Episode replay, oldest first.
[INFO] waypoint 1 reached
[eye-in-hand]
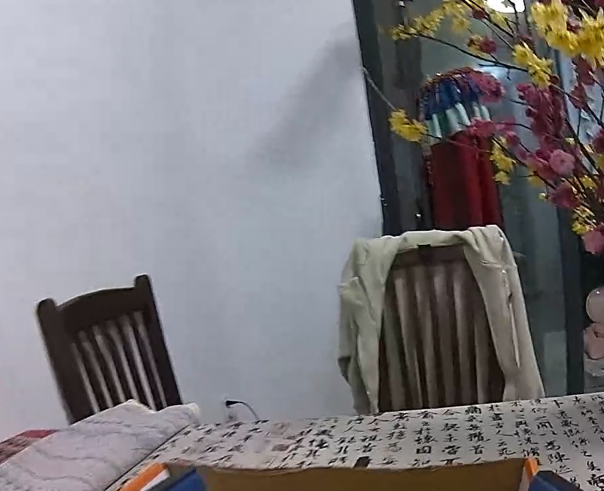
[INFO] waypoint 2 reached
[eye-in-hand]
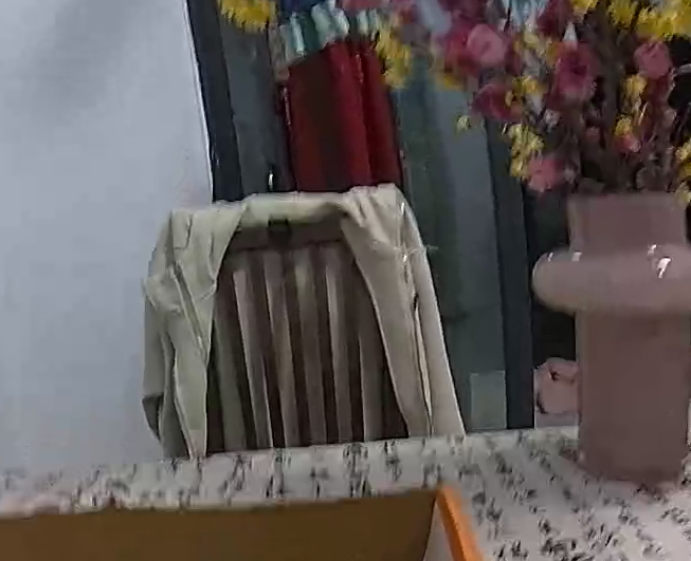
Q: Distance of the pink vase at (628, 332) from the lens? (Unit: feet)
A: About 1.7 feet
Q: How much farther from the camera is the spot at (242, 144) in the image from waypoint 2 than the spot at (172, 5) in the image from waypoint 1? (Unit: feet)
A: 1.1 feet
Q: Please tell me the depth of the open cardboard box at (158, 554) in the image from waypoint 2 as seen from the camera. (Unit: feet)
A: About 1.2 feet
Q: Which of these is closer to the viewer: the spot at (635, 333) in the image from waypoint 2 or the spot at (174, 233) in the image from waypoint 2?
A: The spot at (635, 333) in the image from waypoint 2
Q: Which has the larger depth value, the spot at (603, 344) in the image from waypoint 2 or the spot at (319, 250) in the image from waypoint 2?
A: The spot at (319, 250) in the image from waypoint 2
